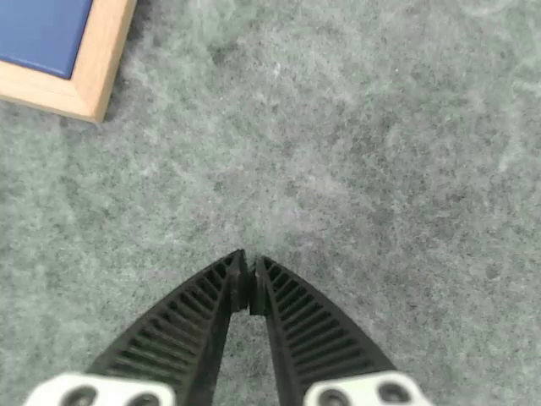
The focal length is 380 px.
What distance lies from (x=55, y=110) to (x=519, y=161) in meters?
0.172

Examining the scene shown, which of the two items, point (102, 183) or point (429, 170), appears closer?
point (102, 183)

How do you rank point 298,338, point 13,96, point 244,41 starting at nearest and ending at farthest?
point 298,338, point 13,96, point 244,41

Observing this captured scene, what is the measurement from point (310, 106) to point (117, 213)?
0.254 ft

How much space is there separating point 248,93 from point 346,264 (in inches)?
2.82

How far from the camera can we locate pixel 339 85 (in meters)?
0.144

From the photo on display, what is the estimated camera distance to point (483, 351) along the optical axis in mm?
150

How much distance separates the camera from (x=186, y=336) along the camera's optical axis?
0.297 ft

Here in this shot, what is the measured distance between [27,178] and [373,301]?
0.125 metres

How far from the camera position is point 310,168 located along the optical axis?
140 mm

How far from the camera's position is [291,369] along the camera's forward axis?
8.1 centimetres

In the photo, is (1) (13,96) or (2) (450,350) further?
(2) (450,350)

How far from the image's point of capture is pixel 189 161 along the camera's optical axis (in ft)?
0.433

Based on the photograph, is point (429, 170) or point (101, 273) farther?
point (429, 170)

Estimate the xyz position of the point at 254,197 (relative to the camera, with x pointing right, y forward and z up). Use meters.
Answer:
(-0.009, 0.136, 0.002)

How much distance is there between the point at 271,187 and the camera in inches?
5.39

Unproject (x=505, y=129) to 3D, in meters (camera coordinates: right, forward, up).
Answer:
(0.092, 0.155, 0.030)

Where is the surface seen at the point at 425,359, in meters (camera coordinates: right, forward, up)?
(0.056, 0.145, -0.059)

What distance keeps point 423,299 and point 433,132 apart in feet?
0.211

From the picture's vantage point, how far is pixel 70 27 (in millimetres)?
117

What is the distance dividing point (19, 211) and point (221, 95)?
75mm

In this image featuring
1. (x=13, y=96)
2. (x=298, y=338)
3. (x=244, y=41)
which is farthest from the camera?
(x=244, y=41)

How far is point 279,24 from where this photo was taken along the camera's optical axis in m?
0.140
